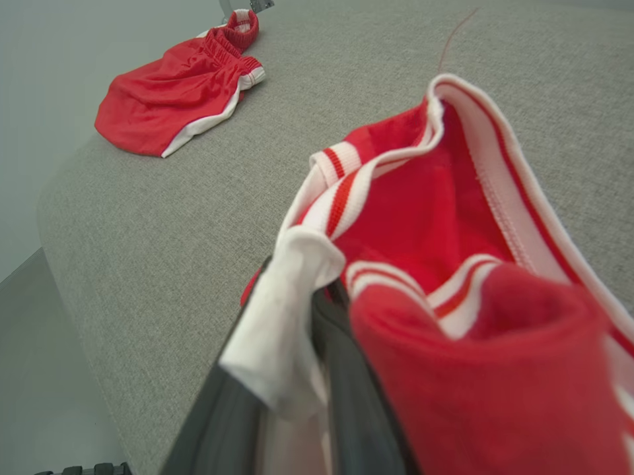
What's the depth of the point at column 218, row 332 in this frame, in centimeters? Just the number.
16.1

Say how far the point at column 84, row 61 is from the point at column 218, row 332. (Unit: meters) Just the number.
0.678

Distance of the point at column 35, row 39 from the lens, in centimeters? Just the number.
50.1

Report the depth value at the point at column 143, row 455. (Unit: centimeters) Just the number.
14.5

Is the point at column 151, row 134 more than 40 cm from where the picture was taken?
no

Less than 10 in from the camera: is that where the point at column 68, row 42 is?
no

